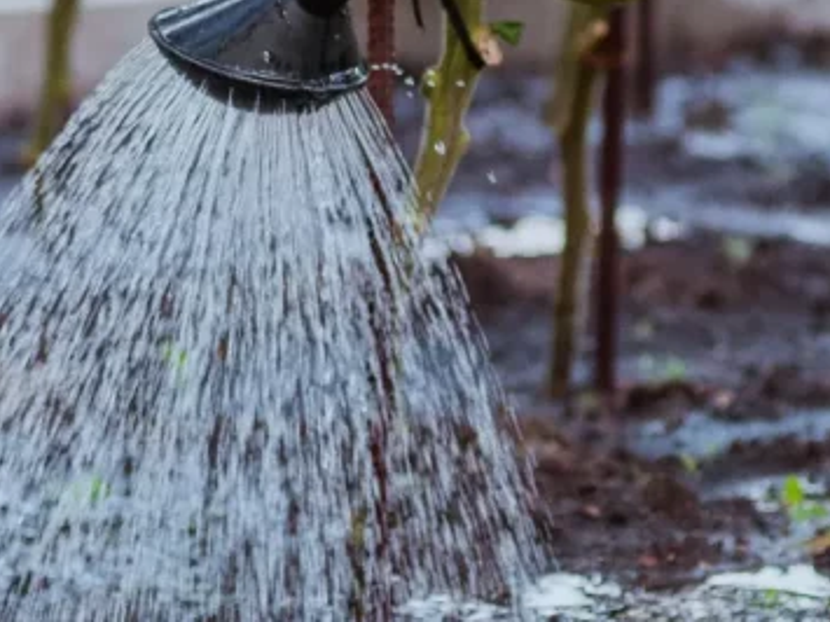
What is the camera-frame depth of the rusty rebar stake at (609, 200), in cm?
407.2
